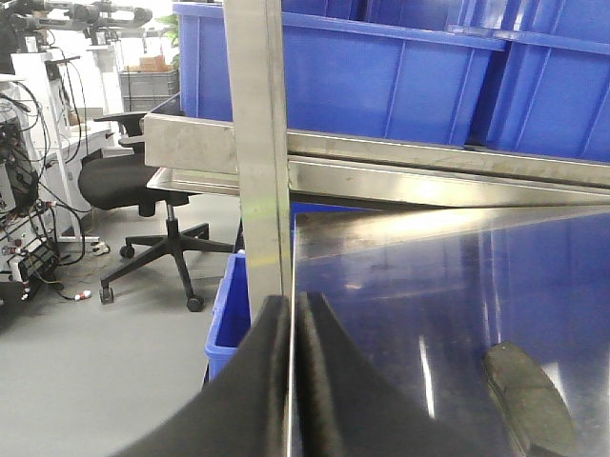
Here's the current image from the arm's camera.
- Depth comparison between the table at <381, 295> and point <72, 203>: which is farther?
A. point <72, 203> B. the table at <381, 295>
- A.
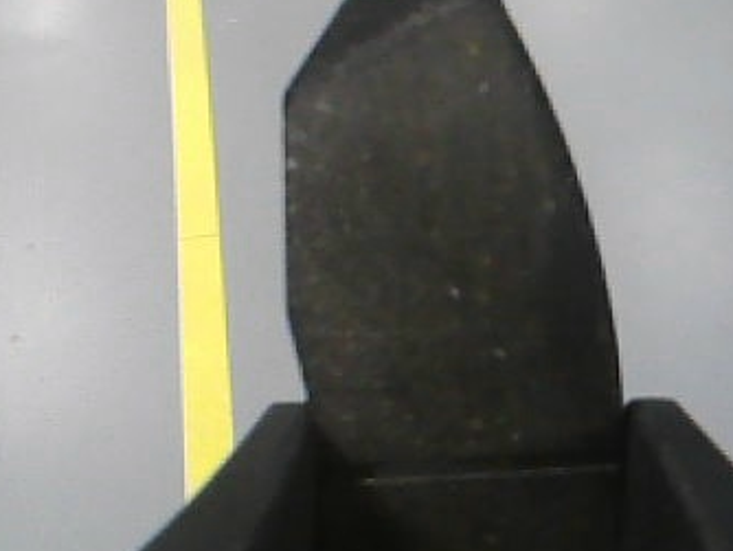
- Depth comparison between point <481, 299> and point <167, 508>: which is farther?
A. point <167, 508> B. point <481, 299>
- A.
